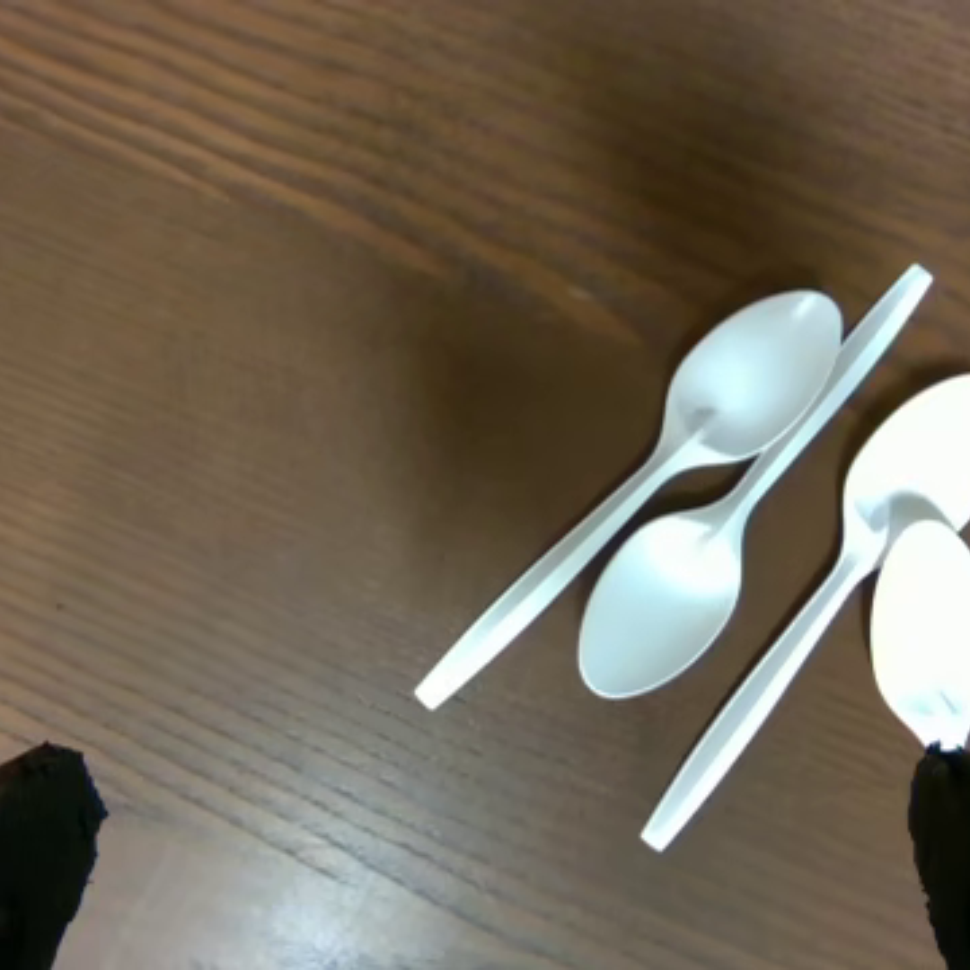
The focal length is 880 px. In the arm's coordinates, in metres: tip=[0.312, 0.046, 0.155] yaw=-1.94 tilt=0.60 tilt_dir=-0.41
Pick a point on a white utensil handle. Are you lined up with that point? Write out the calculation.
White utensil handle: at (753, 701)
Going straight down, the gripper lands at: (473, 680)
Gap right in the picture ~ 0.081 m
Gap up in the picture ~ -0.005 m
Picture right, in the arm's axes = (cos(yaw), sin(yaw)) = (cos(-1.94), sin(-1.94)) = (-0.361, -0.933)
Picture up, in the arm's axes = (-sin(yaw), cos(yaw)) = (0.933, -0.361)
Move = gap right * picture right + gap up * picture up = 0.081 * (-0.361, -0.933) + (-0.005) * (0.933, -0.361) = (-0.034, -0.074) m
Goal = tip + move = (0.312, 0.046) + (-0.034, -0.074) = (0.278, -0.028) m
Distance to move = sqrt((-0.034)**2 + (-0.074)**2) = 0.081 m
Lined up (within 0.02 m)? 0.081 >= 0.02, so no
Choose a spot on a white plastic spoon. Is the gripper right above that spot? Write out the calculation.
White plastic spoon: at (933, 610)
Going straight down, the gripper lands at: (473, 680)
Gap right in the picture ~ 0.133 m
Gap up in the picture ~ 0.022 m
Picture right, in the arm's axes = (cos(yaw), sin(yaw)) = (cos(-1.94), sin(-1.94)) = (-0.361, -0.933)
Picture up, in the arm's axes = (-sin(yaw), cos(yaw)) = (0.933, -0.361)
Move = gap right * picture right + gap up * picture up = 0.133 * (-0.361, -0.933) + 0.022 * (0.933, -0.361) = (-0.027, -0.132) m
Goal = tip + move = (0.312, 0.046) + (-0.027, -0.132) = (0.285, -0.086) m
Distance to move = sqrt((-0.027)**2 + (-0.132)**2) = 0.135 m
Lined up (within 0.02 m)? 0.135 >= 0.02, so no
